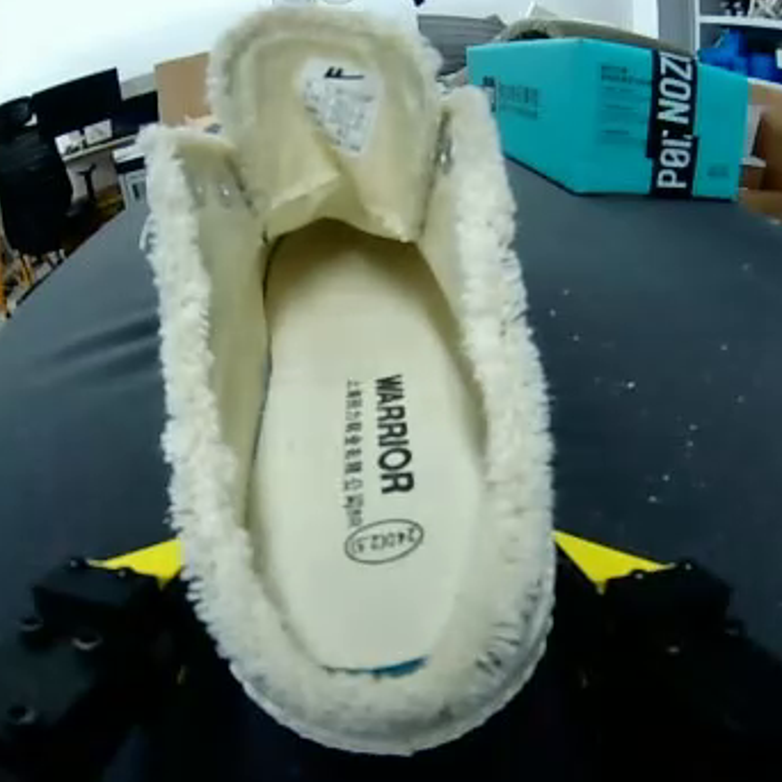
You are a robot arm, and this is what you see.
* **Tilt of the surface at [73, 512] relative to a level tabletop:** 0°
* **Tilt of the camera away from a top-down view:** 52°
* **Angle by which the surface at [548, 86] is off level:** 89°
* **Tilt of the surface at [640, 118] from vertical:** 2°
